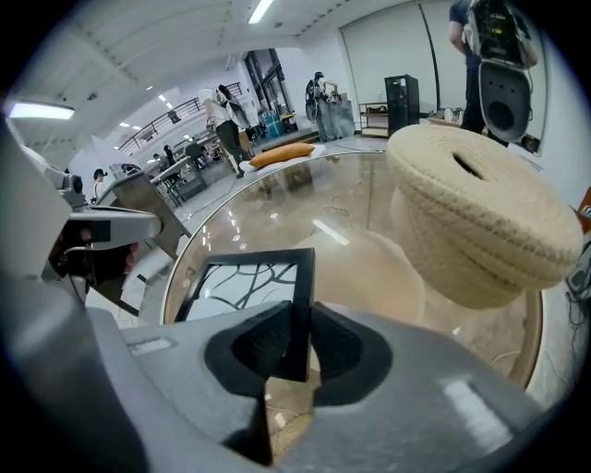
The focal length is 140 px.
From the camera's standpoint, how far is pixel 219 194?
6.878 feet

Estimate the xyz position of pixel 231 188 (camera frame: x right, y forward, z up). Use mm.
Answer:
(-1101, 2080, 716)

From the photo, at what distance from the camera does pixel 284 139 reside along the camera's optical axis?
307.2 cm

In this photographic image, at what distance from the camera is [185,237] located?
133.1 centimetres

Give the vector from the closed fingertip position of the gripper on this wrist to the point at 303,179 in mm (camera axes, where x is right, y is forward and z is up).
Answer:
(20, 340, 230)

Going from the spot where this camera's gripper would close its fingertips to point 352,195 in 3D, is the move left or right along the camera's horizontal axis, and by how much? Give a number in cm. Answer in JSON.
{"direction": "right", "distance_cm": 18.9}

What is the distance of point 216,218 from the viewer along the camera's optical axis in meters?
0.33

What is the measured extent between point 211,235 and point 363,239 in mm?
477

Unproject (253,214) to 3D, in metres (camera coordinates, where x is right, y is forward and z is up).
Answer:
(-0.142, 0.418, 0.057)

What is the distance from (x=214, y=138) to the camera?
3.34 metres

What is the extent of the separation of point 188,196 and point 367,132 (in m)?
4.10

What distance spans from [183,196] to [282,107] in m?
5.01

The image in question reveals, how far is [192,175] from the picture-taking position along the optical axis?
2712 millimetres

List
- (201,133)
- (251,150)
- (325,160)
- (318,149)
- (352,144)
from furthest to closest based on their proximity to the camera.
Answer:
(201,133), (251,150), (352,144), (318,149), (325,160)

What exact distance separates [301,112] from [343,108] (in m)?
1.91

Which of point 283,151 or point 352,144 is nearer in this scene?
point 283,151

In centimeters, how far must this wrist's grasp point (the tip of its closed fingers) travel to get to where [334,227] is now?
44.4

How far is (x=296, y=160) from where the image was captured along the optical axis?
108.5 cm

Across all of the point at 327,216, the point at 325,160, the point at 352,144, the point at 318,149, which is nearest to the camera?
the point at 325,160

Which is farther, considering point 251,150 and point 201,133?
point 201,133

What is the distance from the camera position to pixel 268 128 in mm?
4158

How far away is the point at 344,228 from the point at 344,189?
146mm

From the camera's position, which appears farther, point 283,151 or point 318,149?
point 318,149

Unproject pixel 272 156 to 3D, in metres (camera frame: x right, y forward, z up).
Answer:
(-0.224, 1.087, 0.647)

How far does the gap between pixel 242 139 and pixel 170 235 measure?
2551 millimetres

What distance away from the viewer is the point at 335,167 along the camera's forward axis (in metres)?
0.42
